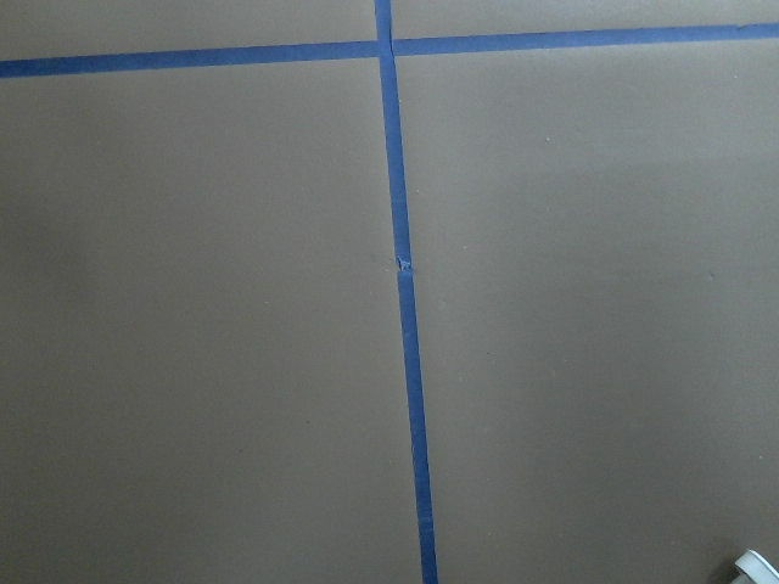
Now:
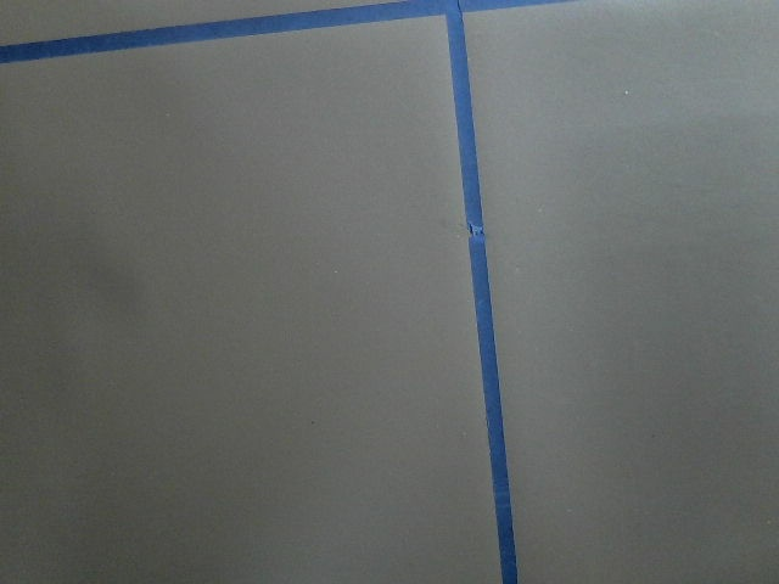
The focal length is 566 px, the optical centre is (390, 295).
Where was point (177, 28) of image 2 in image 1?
[111, 57]
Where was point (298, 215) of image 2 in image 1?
[230, 246]
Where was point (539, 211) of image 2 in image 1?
[465, 247]
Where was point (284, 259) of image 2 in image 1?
[215, 288]
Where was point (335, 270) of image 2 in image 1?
[266, 300]
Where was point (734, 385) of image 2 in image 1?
[643, 415]
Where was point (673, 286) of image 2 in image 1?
[588, 322]
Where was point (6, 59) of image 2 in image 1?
out of view
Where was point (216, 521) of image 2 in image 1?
[140, 548]
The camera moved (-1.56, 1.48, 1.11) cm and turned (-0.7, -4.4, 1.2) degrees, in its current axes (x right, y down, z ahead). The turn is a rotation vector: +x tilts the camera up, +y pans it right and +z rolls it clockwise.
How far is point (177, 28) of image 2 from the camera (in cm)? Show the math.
Match in image 1: (111, 57)
Lens distortion: small
Without the rotation = (111, 57) rotated by (0.7, 4.4, -1.2) degrees = (157, 62)
Parallax in y = 62 - 28 = 34 px
Pixels from centre = 62 - 295 = -233 px
Depth = (focal length * move down - pixels from centre * move ahead) / parallax = (566 * 1.48 - (-233) * 1.11) / 34 = (837.68 - (-258.63)) / 34 = 1096.31 / 34 = 32.2 cm
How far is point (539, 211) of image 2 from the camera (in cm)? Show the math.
Match in image 1: (465, 247)
Lens distortion: small
Without the rotation = (465, 247) rotated by (0.7, 4.4, -1.2) degrees = (509, 237)
Parallax in x = 509 - 539 = -30 px
Pixels from centre = 509 - 390 = 119 px
Depth = (focal length * move right - pixels from centre * move ahead) / parallax = (566 * (-1.56) - 119 * 1.11) / (-30) = (-882.96 - 132.09) / (-30) = -1015.05 / (-30) = 33.8 cm
